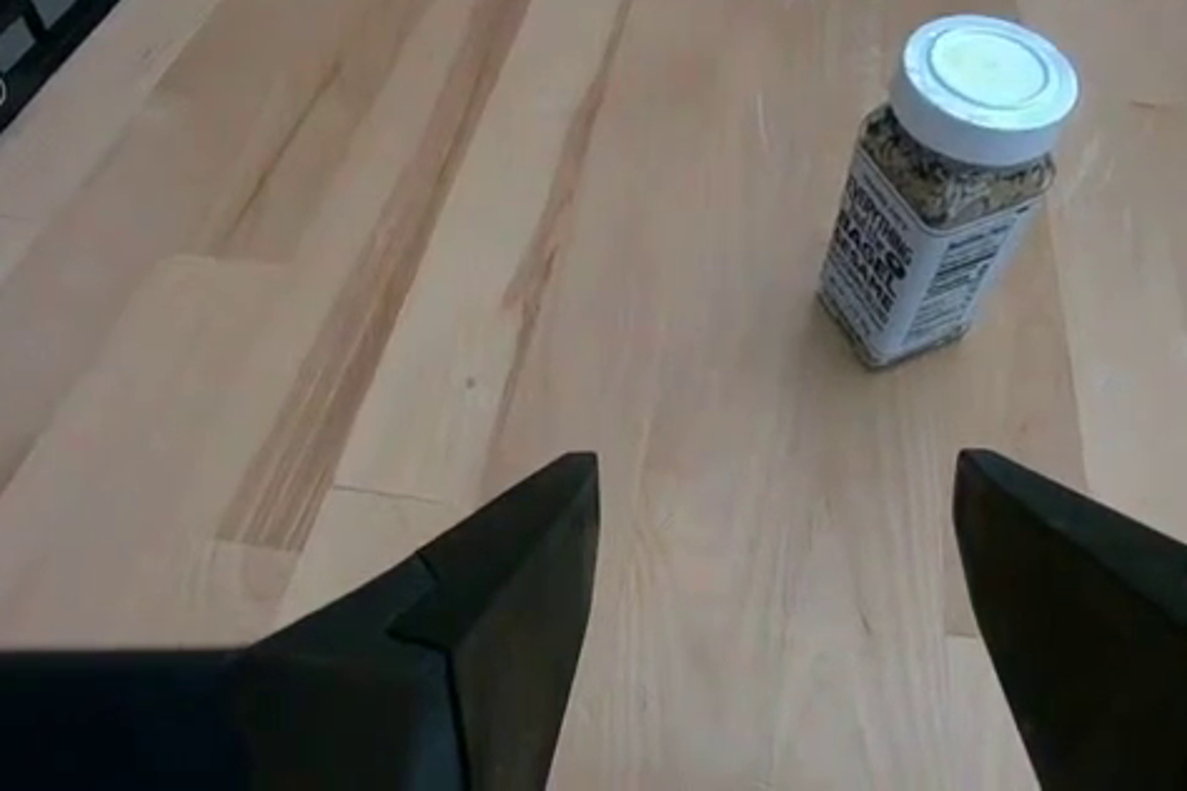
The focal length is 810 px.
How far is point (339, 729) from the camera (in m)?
0.04
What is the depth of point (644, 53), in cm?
36.5
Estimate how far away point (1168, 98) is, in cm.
36.5
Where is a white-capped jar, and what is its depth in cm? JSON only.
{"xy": [950, 178], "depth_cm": 21.0}
